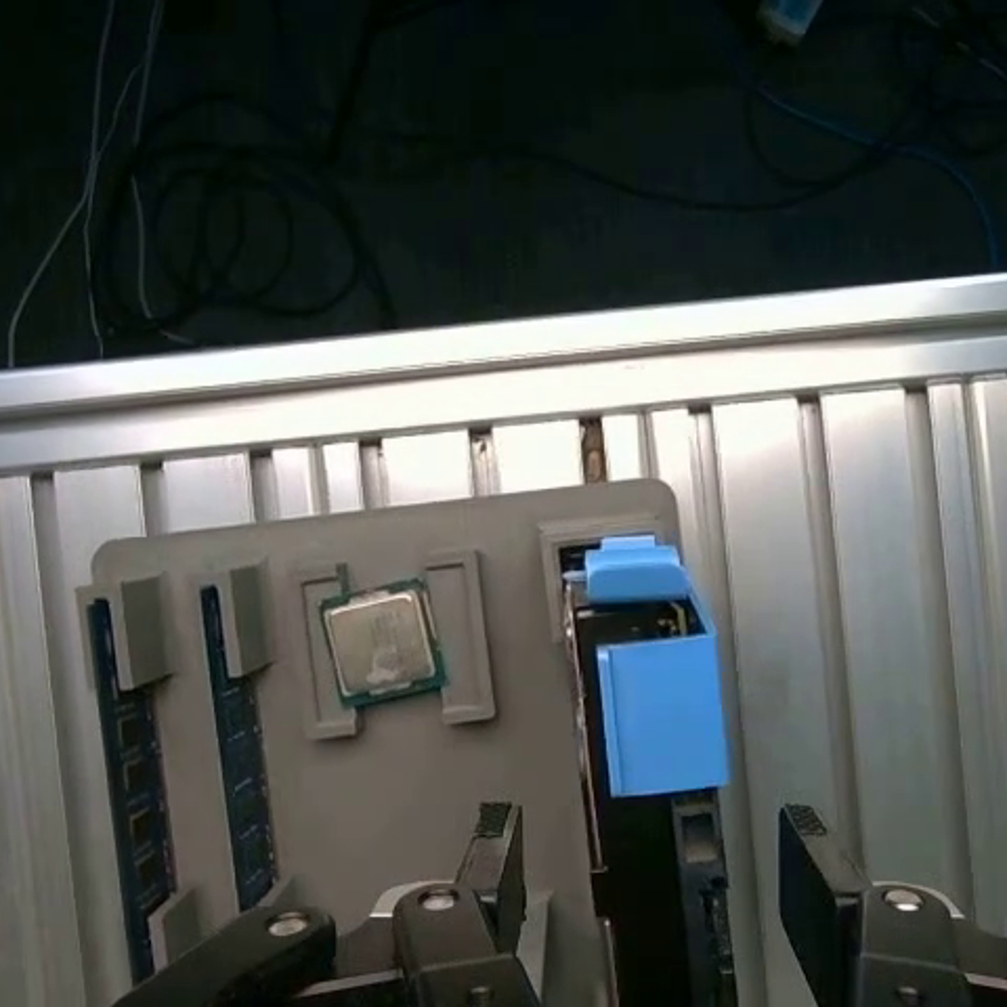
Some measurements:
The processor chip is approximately 34 mm in width.
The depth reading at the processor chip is 278 mm.
